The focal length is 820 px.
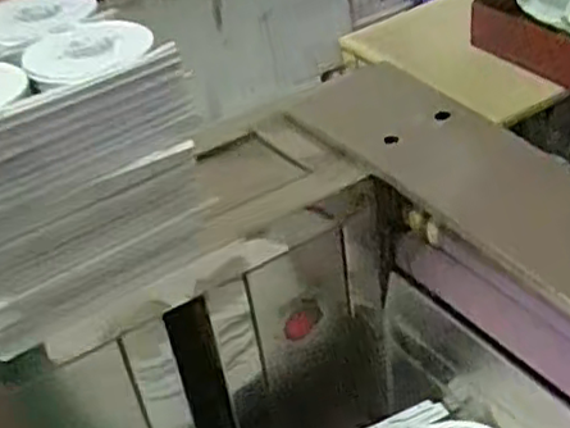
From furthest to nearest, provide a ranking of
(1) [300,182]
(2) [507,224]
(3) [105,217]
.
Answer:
(2) [507,224] > (1) [300,182] > (3) [105,217]

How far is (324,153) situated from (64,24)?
22.2 cm

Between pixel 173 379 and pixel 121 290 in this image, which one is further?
pixel 173 379

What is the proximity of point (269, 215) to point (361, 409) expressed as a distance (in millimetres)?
220

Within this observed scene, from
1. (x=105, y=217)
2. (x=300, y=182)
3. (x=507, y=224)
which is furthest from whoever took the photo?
(x=507, y=224)

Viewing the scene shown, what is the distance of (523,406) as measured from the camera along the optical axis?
0.598 m

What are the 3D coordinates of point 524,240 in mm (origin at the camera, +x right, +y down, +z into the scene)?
(191, 21, 641)

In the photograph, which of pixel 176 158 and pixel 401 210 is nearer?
pixel 176 158

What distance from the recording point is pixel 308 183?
0.577m

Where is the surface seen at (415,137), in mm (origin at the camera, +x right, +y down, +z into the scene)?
(97, -57, 610)

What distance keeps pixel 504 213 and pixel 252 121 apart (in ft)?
0.720

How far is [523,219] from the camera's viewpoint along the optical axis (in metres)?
0.640

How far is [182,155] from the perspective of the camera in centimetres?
46.5

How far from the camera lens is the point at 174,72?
44.3cm

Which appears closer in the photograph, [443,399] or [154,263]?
[154,263]

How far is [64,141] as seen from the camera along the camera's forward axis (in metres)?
0.417

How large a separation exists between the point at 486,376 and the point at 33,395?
1.164ft

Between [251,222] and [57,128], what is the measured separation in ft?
0.592

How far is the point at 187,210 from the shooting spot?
49.0 centimetres

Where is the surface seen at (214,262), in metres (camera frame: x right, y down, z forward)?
(-0.045, 0.031, 0.540)

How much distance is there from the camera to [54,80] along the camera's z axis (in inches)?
16.64

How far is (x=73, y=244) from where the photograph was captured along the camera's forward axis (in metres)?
0.451

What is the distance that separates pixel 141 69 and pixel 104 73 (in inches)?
0.72
